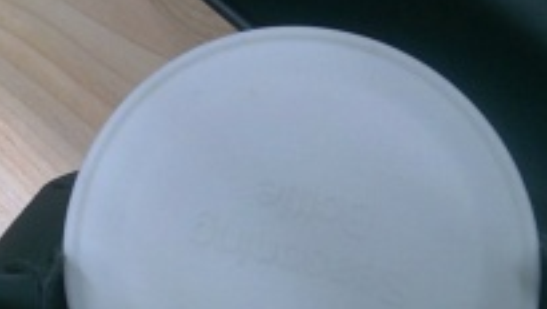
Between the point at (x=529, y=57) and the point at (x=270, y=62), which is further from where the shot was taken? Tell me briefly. That would be the point at (x=529, y=57).
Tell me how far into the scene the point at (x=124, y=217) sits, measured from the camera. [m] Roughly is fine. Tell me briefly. 0.08 m.
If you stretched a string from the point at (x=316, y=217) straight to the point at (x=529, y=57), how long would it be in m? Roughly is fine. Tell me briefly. ~0.20 m
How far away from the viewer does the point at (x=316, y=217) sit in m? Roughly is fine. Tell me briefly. 0.08 m.
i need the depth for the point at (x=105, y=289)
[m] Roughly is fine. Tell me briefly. The camera is 0.08 m from the point at (x=105, y=289).
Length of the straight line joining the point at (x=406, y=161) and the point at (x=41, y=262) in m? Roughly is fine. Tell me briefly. Somewhere around 0.05 m.
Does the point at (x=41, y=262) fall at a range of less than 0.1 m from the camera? yes
